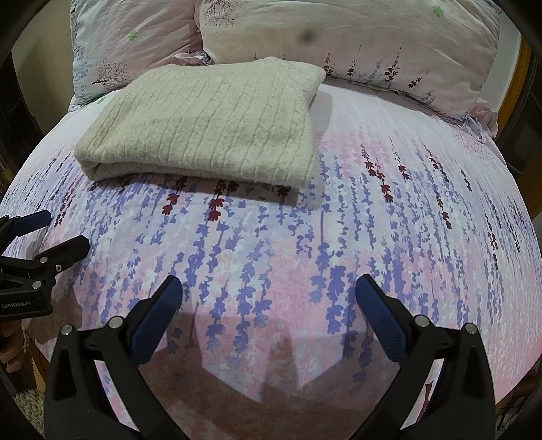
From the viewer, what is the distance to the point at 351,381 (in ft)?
0.276

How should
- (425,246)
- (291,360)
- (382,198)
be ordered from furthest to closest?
(382,198) > (425,246) > (291,360)

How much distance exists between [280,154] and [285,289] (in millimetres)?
82

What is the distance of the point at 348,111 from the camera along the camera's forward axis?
0.712 ft

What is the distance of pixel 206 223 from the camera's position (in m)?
0.135

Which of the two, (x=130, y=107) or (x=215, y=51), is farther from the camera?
(x=215, y=51)

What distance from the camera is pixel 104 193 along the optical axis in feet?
0.480

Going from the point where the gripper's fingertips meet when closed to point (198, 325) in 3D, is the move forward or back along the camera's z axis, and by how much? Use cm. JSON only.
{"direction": "back", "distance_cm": 2.8}

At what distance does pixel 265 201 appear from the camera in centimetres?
14.5

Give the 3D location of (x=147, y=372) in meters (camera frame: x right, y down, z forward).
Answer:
(-0.073, 0.090, 0.083)

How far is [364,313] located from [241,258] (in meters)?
0.079

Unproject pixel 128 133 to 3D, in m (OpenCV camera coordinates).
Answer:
(-0.111, -0.069, 0.125)

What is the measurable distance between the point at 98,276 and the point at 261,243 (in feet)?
0.413

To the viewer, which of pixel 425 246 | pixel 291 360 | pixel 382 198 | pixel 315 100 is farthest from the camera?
pixel 315 100

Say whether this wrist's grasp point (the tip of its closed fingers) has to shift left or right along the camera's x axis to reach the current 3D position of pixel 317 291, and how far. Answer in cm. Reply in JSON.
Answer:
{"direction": "right", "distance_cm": 2.7}

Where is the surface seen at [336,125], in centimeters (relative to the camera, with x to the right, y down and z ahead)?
(7.1, -10.2, 19.6)

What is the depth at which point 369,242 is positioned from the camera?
128 mm

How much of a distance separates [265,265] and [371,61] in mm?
314

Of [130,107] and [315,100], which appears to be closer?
[130,107]

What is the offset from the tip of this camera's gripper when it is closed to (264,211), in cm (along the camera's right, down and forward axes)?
(-0.5, -4.3, 1.1)

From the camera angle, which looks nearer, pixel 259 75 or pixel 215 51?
pixel 259 75

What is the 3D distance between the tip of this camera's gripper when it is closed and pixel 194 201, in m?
0.077

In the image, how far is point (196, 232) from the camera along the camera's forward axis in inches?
5.17

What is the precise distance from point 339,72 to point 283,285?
1.049 ft

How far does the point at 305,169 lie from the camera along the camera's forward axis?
12.2 centimetres

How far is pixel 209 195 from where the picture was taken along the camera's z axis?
14.7 cm

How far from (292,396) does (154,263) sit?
11.6cm
